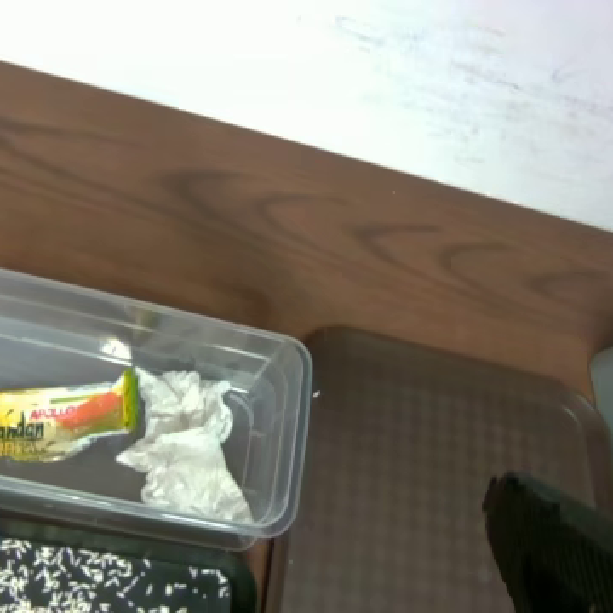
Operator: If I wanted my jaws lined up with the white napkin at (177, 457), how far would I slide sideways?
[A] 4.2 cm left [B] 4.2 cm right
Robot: A
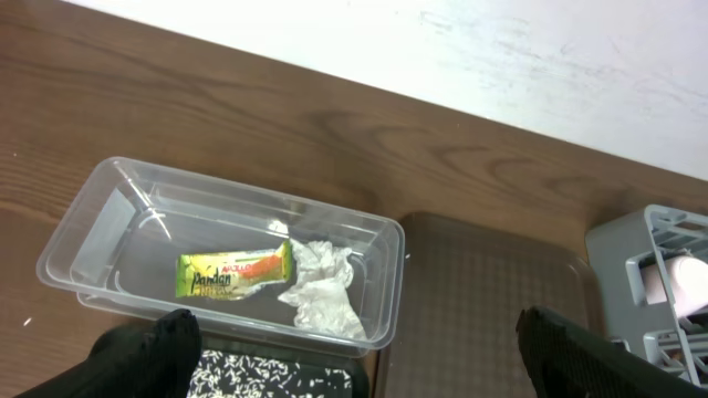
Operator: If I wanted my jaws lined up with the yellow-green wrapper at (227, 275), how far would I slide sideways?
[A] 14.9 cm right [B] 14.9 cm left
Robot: B
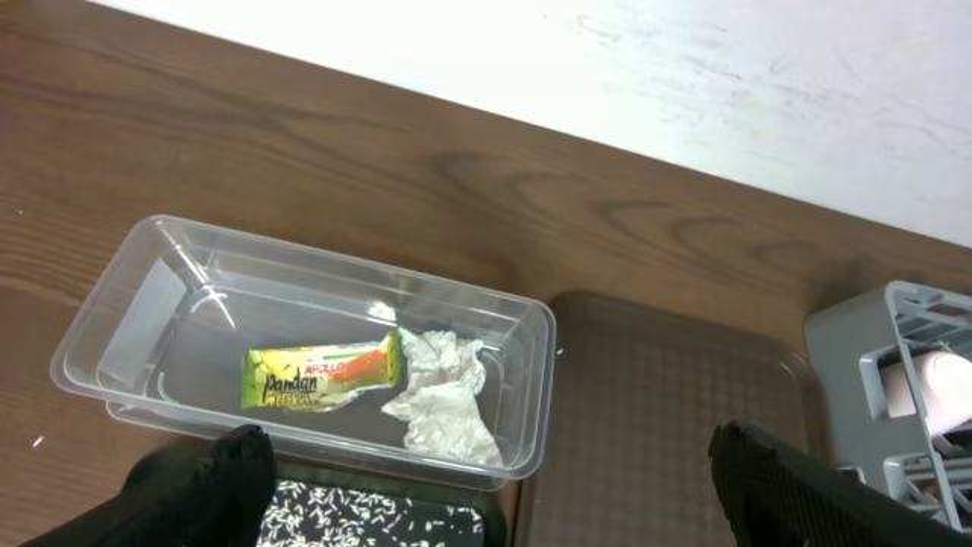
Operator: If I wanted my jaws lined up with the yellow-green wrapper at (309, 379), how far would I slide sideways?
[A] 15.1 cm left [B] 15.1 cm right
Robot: A
